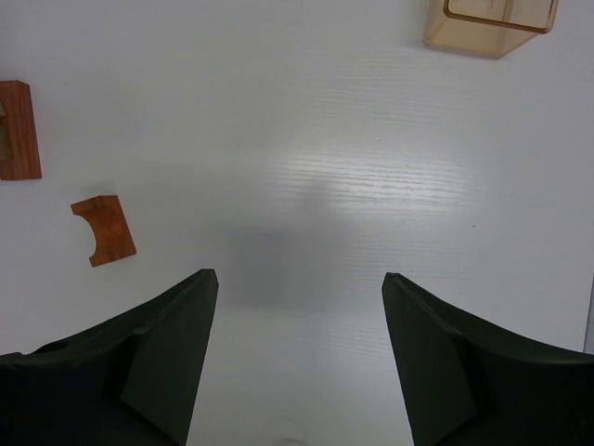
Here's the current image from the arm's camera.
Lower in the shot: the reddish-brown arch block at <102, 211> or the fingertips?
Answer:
the fingertips
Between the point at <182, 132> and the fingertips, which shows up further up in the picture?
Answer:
the point at <182, 132>
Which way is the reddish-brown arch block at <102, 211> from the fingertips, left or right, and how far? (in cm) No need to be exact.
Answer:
left: 18
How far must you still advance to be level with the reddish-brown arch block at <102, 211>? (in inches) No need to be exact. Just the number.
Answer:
6
